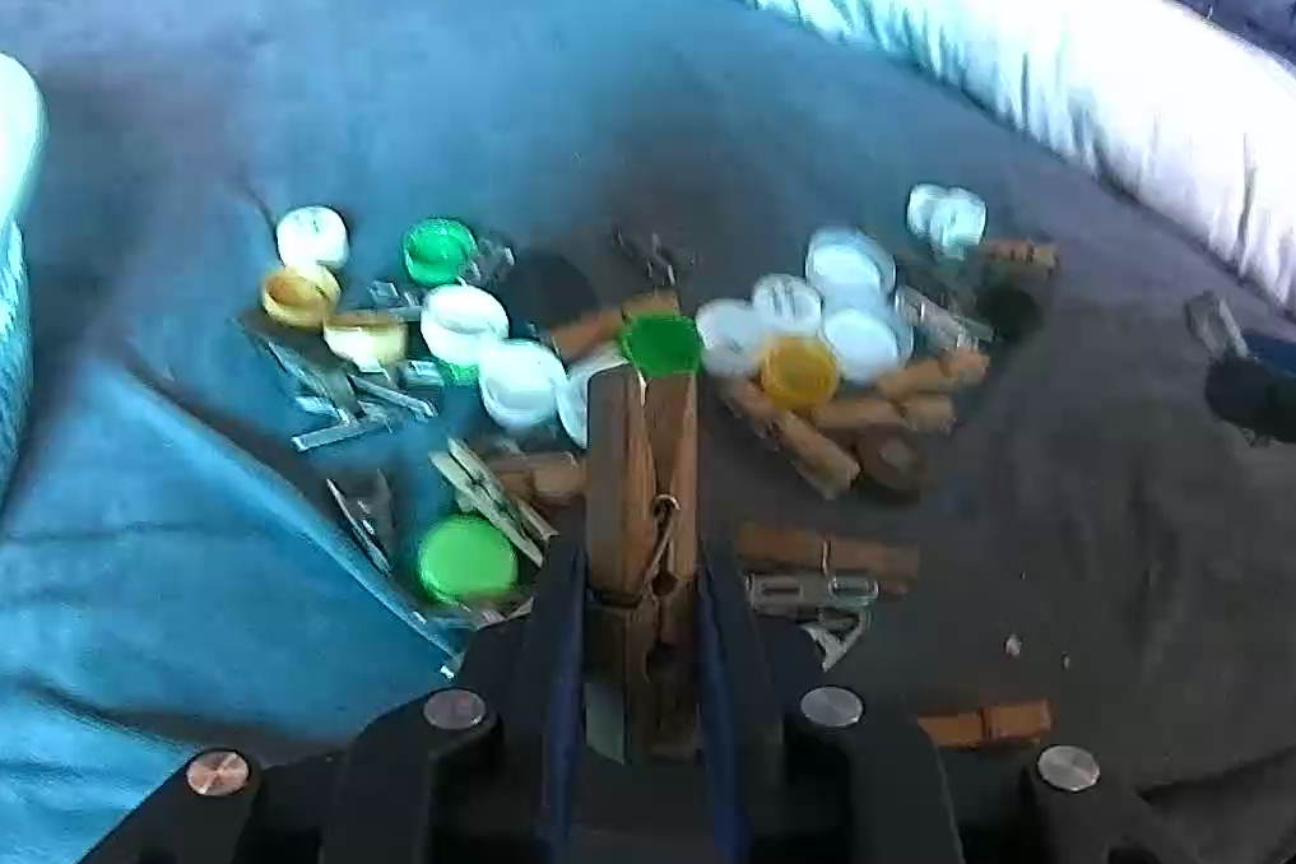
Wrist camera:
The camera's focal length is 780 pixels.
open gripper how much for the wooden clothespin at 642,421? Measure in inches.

0.6 inches

